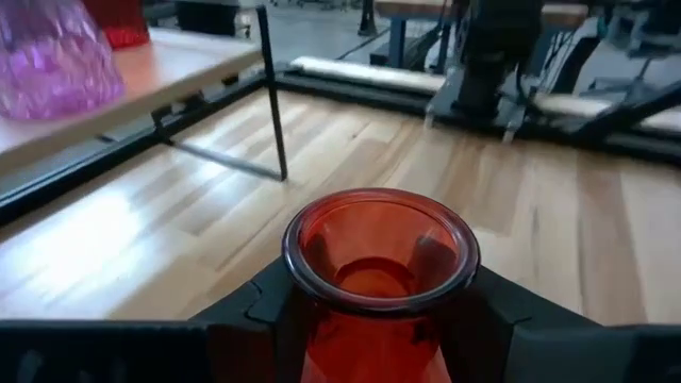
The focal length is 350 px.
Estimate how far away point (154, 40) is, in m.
0.321
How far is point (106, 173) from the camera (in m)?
0.407
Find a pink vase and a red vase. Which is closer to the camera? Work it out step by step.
Pink vase: at (60, 78), depth ≈ 18.3 cm
Red vase: at (381, 253), depth ≈ 9.6 cm
Depths: 9.6 < 18.3
Closer to the camera: red vase
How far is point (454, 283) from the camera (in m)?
0.070
